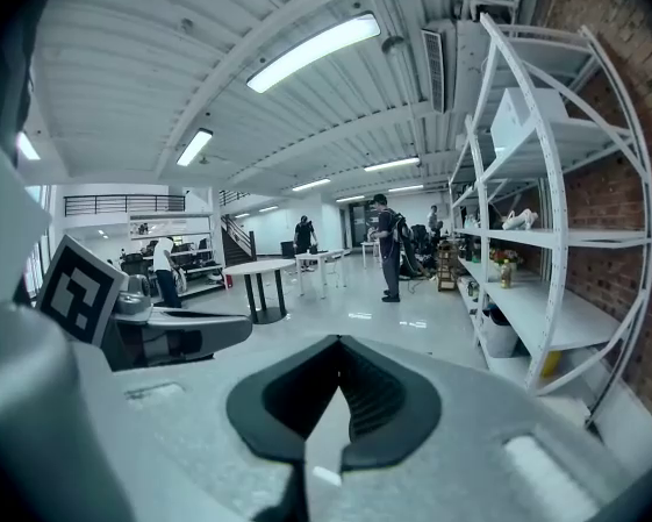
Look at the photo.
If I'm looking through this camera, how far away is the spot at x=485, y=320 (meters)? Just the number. 1.00
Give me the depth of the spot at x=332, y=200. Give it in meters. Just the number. 4.95
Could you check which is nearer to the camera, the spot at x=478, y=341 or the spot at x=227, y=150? spot at x=478, y=341
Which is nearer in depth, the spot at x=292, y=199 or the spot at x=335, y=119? spot at x=335, y=119
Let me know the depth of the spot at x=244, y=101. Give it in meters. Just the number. 1.66
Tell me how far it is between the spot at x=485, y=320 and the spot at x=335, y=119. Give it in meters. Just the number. 3.15
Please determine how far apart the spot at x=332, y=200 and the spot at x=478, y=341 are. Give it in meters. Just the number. 4.67
